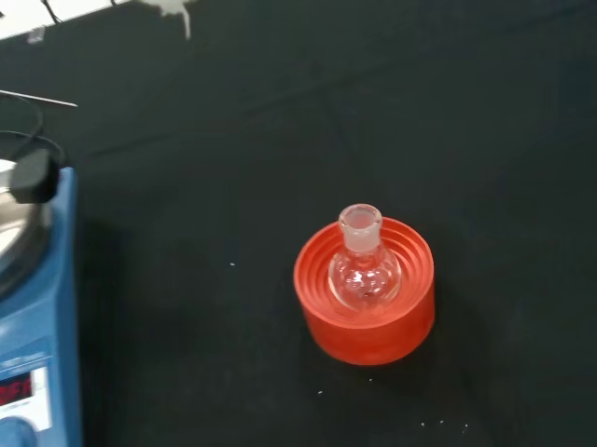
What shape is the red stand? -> Round, like a ring
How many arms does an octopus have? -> An octopus has eight arms.
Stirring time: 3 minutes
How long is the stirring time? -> The stirring time is 3 minutes.
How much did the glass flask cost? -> Can't tell from the photo
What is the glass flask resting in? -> A red ribbed stand
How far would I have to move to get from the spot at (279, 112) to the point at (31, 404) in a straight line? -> 361 millimetres
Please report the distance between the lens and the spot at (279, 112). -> 599 millimetres
